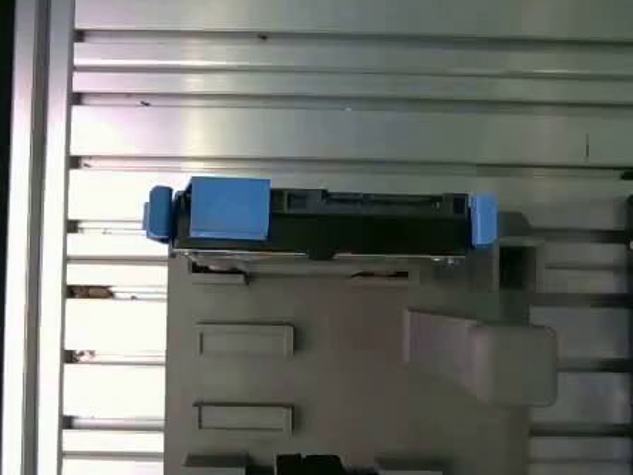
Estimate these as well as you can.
> Camera-to-pixel (199, 379) range? Reply in plain English.
Approximately 32.5 centimeters.
> Nearer to camera: pixel (296, 74), or pixel (421, 256)? Reply in plain English.
Pixel (421, 256) is in front.
> please estimate depth for pixel (30, 225)
Reply in plain English.
Around 33.2 centimeters.
> What's the distance from my viewpoint to pixel (253, 312)? Reply in plain English.
Close to 33.0 centimeters.
> I'd like the distance from the camera to pixel (77, 181). Reply in plain English.
Its depth is about 33.7 centimeters.
> Can you estimate how far pixel (253, 312) is from pixel (66, 305)? Reply in plain English.
The distance is about 11.6 centimeters.
> how far apart pixel (296, 74) and pixel (199, 379)
Reply in plain English.
approx 19.5 centimeters
